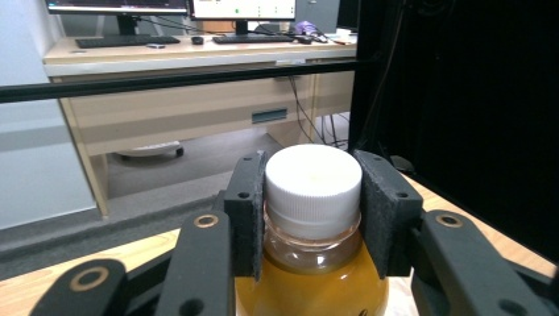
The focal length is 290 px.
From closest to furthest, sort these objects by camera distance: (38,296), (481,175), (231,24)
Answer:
1. (38,296)
2. (481,175)
3. (231,24)

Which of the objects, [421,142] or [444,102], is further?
[421,142]

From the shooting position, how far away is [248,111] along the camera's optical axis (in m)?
1.509

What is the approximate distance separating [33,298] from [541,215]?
61.00 inches

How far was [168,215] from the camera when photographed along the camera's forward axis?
1413 millimetres

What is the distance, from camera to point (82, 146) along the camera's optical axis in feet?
3.958

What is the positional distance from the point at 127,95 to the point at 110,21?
67.0 centimetres

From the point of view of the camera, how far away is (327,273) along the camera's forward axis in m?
0.078

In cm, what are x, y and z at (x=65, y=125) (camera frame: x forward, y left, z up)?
(113.7, 86.0, 13.1)

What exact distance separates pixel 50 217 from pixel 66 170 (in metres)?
0.255

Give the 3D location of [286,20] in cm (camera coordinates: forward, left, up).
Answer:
(171.9, -4.1, 83.2)

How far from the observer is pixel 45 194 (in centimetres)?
121.6

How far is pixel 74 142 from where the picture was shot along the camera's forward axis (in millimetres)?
1186

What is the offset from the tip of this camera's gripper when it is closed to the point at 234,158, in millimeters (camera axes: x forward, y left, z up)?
(1807, 317, 5)

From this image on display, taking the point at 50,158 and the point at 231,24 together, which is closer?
the point at 50,158

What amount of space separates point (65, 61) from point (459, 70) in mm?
1613

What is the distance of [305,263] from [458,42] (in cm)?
149.9

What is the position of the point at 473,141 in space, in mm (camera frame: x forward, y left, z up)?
(1286, -879, 76)

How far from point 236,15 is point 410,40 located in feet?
3.018

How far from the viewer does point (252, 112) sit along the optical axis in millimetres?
1523

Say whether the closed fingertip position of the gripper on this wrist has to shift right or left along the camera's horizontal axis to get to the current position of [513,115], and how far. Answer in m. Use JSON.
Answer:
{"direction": "right", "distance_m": 0.917}

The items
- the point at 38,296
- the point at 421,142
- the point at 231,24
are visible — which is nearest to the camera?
the point at 38,296

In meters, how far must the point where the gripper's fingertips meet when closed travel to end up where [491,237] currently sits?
0.523

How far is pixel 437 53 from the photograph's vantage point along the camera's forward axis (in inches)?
53.08

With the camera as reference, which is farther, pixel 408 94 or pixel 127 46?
pixel 408 94

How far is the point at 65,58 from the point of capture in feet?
3.448

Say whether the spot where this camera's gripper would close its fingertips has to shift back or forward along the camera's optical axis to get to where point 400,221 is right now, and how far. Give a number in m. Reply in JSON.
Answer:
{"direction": "back", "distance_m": 0.047}
